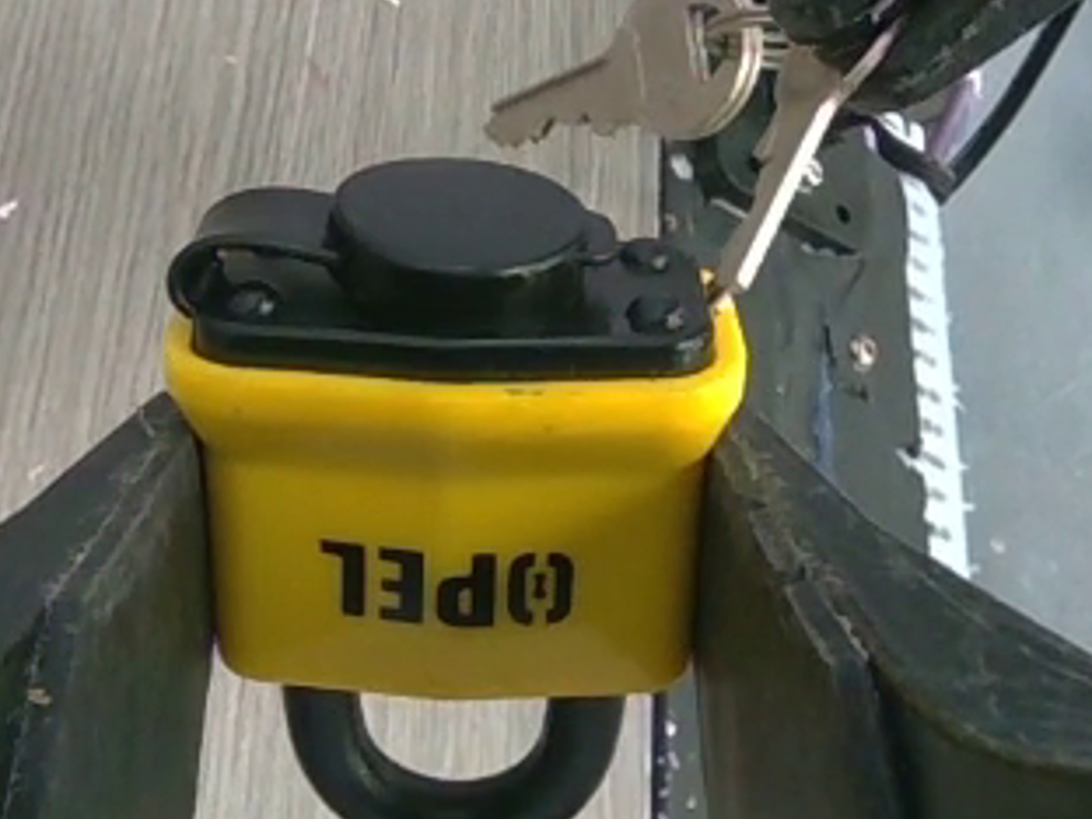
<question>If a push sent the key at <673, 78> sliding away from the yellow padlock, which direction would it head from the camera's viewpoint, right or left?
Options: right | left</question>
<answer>right</answer>
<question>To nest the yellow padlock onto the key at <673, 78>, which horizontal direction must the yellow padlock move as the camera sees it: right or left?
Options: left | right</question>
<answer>right</answer>
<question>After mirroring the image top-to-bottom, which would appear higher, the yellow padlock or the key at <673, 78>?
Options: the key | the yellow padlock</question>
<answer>the yellow padlock</answer>
